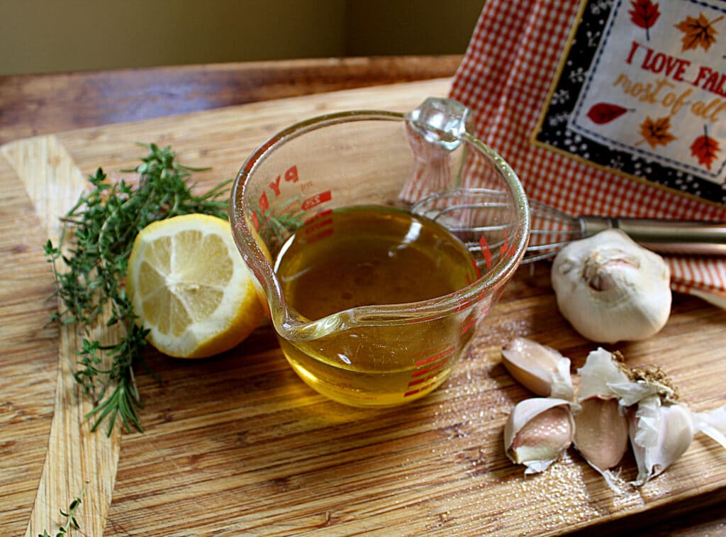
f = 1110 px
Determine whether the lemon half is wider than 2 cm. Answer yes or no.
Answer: Yes.
